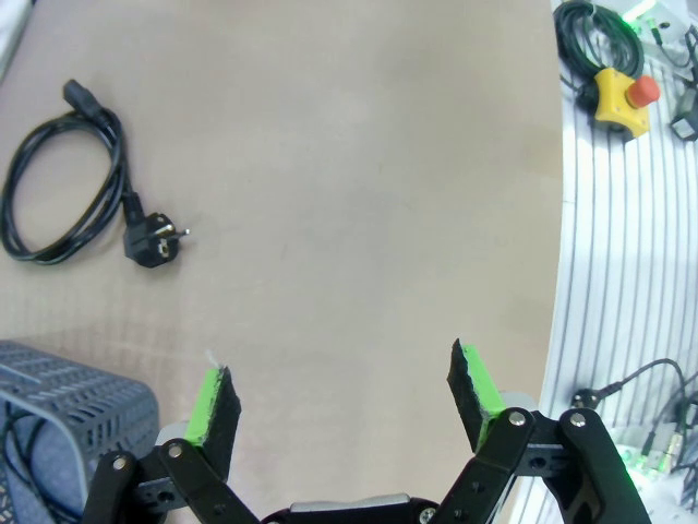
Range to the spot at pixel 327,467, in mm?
282 mm.
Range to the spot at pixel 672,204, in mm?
453 mm.
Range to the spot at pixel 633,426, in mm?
430 mm.
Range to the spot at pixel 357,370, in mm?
286 mm.
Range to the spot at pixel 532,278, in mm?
294 mm.
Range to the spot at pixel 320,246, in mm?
289 mm.
